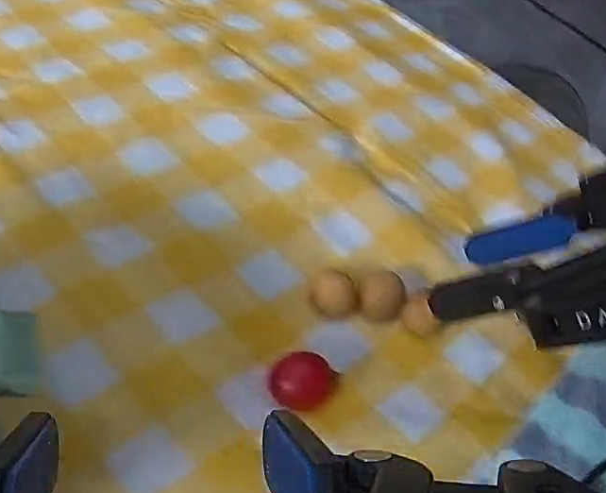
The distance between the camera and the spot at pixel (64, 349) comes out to 317 mm.
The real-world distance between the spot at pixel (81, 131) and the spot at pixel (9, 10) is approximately 178 mm.
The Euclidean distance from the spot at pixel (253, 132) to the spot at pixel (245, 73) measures 76 mm.
